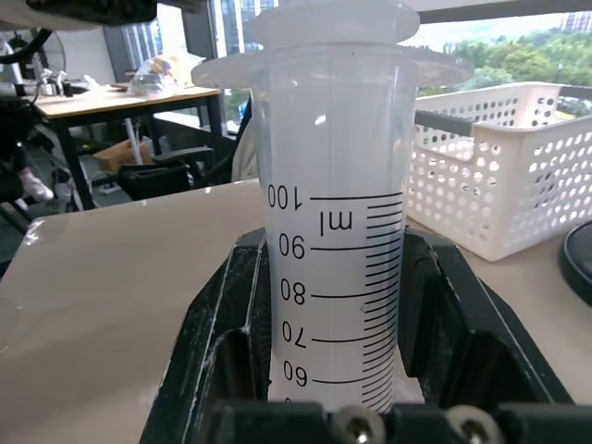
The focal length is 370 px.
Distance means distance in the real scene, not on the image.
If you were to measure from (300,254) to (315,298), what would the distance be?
0.010m

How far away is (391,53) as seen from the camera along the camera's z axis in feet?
0.228

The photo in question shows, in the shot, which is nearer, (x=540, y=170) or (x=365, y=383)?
(x=365, y=383)

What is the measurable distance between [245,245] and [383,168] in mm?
34

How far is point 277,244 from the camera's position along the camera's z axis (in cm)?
8.0

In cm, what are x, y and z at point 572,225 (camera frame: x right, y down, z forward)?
(27.4, 0.3, 34.9)

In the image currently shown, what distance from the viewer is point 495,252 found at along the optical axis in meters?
0.320

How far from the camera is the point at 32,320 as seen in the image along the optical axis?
0.985 feet

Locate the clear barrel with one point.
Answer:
[339, 232]

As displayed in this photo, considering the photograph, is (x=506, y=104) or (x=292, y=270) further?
(x=506, y=104)

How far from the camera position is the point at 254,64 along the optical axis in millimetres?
74

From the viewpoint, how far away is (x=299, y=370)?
8.6 centimetres

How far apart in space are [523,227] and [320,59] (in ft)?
1.051

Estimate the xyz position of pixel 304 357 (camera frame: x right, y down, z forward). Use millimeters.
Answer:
(3, 31, 84)

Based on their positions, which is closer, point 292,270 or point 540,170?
point 292,270

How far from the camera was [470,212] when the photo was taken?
0.338 metres

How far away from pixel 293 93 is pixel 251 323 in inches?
1.75

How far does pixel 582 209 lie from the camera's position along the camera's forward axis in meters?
0.342
